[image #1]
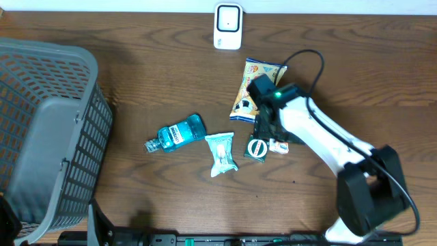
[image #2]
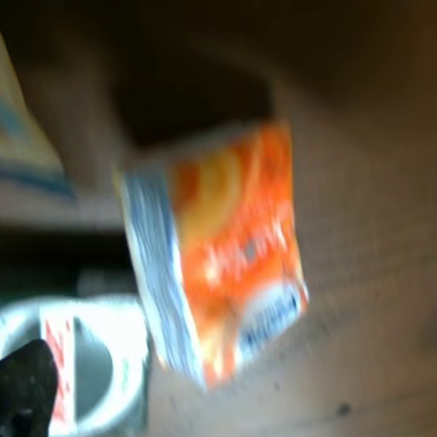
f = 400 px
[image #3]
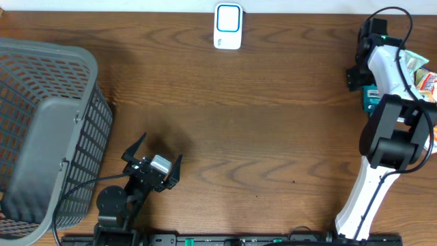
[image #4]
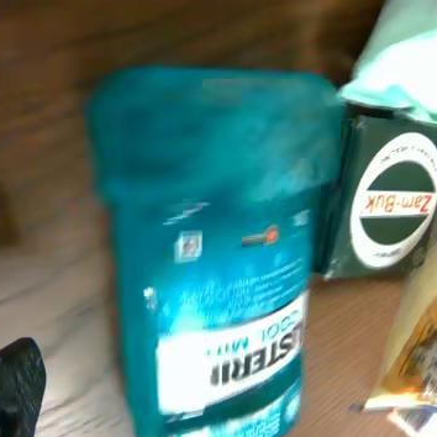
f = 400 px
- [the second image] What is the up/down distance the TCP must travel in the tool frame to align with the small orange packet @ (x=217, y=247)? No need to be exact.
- Up by 16 millimeters
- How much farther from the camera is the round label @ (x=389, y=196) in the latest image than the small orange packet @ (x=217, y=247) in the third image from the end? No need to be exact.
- 46 millimeters
